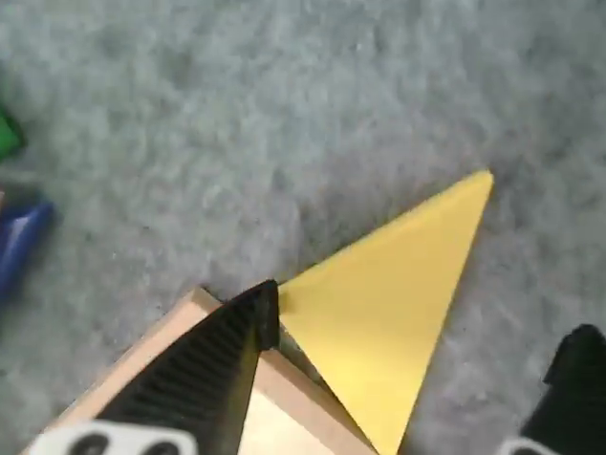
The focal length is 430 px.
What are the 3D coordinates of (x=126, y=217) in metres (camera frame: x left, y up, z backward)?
(0.051, 0.003, -0.126)

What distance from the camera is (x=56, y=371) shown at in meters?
0.144

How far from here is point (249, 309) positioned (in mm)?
111

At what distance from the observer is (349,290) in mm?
114

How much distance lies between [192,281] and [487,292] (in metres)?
0.089

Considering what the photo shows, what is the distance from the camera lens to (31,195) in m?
0.123

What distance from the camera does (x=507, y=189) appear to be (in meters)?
0.119

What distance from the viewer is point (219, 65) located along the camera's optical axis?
11.1 cm

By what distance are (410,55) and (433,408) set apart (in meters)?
0.111

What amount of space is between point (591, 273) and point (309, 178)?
88 millimetres

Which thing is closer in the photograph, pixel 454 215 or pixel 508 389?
pixel 454 215

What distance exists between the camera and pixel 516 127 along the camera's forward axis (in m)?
0.113

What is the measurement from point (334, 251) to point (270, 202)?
0.078 feet

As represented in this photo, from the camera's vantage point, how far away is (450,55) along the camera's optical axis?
0.356ft

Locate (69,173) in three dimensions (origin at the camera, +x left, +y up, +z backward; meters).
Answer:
(0.065, 0.015, -0.122)

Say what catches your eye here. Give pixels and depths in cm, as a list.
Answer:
- yellow triangle (400,286): 11.3 cm

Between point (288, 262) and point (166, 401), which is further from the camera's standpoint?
point (288, 262)

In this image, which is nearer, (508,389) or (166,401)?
(166,401)
